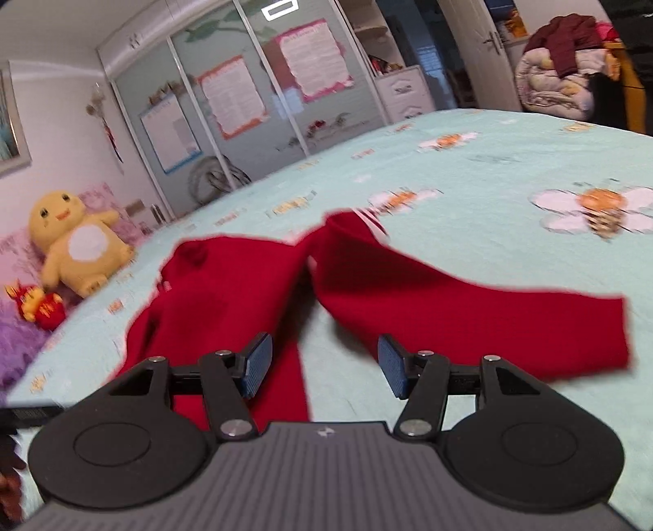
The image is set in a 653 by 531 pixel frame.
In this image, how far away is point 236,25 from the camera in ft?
5.86

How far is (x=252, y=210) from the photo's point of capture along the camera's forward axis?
3.103ft

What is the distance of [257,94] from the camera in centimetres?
209.3

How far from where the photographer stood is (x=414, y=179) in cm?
57.2

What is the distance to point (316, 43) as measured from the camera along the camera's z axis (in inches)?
74.12

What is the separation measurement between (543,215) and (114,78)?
10.535 ft

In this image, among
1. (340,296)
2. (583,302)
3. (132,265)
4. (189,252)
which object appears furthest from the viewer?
(132,265)

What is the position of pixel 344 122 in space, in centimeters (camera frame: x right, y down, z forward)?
(12.4, -112.9, 219.1)

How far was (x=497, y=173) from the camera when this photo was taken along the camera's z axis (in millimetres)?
438

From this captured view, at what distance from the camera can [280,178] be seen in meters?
1.26

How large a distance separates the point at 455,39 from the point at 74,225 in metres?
3.63

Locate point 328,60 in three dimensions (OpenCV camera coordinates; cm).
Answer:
(0.0, -158.8, 195.3)

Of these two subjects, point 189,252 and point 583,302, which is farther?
point 189,252

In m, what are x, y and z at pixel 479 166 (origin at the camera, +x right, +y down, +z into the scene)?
(0.283, -0.189, 0.499)

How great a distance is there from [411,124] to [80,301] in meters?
1.78

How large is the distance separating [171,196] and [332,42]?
6.259ft

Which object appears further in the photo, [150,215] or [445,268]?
[150,215]

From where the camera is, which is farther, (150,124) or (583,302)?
(150,124)

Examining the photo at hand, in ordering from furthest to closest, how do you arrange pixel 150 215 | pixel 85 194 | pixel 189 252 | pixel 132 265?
pixel 150 215, pixel 85 194, pixel 132 265, pixel 189 252

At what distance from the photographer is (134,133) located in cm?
215.3

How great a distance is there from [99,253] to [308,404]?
1416 millimetres

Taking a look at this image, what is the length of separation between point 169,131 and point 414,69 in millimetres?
2092

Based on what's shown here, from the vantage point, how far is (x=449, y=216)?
380 mm
